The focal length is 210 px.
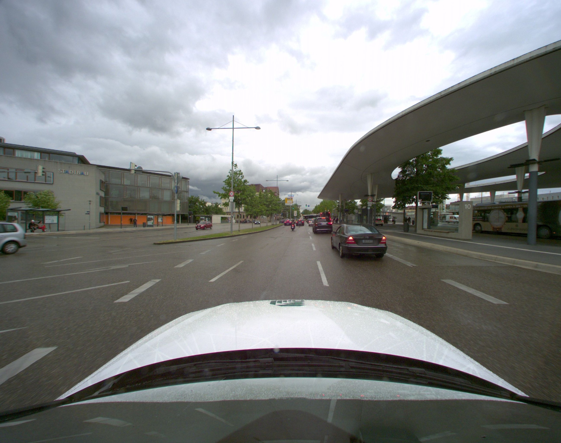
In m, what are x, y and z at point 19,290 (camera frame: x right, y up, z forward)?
(-6.04, -1.58, 4.78)

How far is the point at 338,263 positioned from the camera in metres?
7.59

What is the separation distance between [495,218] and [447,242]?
43.5ft

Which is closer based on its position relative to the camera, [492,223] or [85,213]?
[492,223]

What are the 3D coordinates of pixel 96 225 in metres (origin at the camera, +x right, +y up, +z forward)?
(-34.97, -1.06, 39.03)

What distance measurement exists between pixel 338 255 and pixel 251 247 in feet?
18.0

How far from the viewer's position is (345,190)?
43.8 meters

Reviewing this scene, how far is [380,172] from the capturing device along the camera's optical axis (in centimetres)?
2691

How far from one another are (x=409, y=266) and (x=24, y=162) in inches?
2110

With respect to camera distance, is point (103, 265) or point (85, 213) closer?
point (103, 265)

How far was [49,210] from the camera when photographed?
81.9 feet

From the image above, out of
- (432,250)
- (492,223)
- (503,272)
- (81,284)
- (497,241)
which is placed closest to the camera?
(81,284)

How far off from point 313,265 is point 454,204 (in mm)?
13361

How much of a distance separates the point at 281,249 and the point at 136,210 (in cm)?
5648

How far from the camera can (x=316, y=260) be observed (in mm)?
8117

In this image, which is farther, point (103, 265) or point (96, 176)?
point (96, 176)

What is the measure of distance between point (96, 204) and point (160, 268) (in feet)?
145

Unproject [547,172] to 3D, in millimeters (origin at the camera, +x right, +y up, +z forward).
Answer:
(33304, 5913, 26619)

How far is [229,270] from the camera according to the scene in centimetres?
675

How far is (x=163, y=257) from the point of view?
30.2ft

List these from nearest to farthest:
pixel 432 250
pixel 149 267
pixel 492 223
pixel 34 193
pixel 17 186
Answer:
pixel 149 267 < pixel 432 250 < pixel 492 223 < pixel 34 193 < pixel 17 186

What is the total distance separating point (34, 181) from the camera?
33.8 metres

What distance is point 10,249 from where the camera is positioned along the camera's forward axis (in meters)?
10.6
